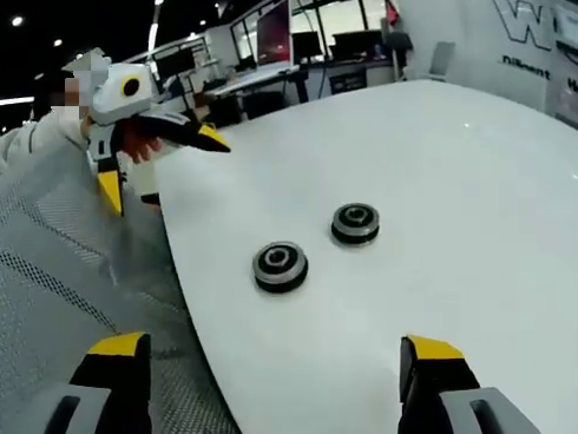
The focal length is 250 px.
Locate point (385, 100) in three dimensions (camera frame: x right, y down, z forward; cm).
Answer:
(25.6, -30.3, 57.4)

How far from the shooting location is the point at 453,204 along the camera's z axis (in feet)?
0.739

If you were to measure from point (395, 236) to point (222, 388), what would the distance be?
18.7 cm

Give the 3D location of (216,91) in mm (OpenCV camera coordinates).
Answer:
(-215, -379, 663)

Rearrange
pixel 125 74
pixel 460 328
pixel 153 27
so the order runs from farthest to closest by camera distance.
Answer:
pixel 153 27, pixel 125 74, pixel 460 328

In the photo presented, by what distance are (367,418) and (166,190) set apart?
413mm

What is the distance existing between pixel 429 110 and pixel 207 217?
0.526 metres

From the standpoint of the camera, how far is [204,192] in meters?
0.347

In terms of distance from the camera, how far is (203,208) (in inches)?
12.40

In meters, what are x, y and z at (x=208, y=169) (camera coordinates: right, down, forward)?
(-0.141, -0.084, 0.418)

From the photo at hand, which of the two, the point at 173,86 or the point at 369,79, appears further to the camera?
the point at 173,86

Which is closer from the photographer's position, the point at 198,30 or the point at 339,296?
the point at 339,296

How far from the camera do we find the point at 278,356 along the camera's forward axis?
148 millimetres

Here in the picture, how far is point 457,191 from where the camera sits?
0.241 m

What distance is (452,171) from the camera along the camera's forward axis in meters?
0.272

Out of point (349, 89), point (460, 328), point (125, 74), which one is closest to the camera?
point (460, 328)

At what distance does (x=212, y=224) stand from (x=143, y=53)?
5.385m

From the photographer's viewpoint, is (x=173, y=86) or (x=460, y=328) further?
(x=173, y=86)

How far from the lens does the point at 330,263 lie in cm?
20.4

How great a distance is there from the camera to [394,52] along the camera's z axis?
1.912 meters

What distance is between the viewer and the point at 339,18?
2811 millimetres

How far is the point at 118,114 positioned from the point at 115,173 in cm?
8.6

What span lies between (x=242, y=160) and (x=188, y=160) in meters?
0.149
